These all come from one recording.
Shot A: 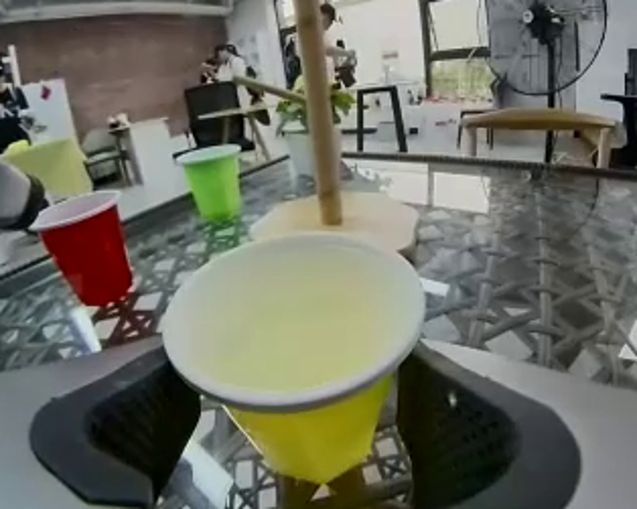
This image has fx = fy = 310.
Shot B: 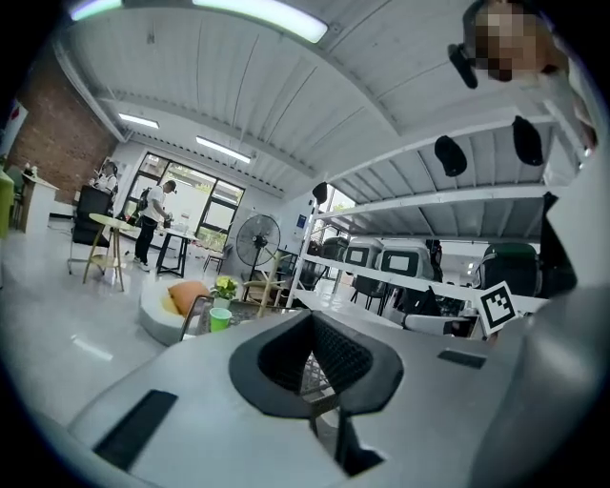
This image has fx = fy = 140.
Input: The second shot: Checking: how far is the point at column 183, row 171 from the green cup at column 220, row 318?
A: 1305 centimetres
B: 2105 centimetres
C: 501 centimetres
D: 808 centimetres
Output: C: 501 centimetres
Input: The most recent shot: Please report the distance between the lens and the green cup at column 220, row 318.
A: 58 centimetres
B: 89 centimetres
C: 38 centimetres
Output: C: 38 centimetres
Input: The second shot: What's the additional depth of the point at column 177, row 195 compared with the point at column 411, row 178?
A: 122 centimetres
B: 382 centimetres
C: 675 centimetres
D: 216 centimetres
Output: D: 216 centimetres
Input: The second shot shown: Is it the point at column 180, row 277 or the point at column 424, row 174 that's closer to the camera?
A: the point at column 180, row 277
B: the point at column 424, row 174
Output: B: the point at column 424, row 174
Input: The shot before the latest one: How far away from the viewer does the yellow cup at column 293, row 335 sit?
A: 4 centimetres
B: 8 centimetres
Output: B: 8 centimetres
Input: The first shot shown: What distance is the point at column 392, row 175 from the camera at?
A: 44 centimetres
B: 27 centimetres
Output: A: 44 centimetres
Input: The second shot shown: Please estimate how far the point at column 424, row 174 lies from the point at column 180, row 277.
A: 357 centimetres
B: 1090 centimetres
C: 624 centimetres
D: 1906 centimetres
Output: A: 357 centimetres
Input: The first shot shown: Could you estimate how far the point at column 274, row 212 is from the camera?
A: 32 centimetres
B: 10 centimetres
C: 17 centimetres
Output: A: 32 centimetres
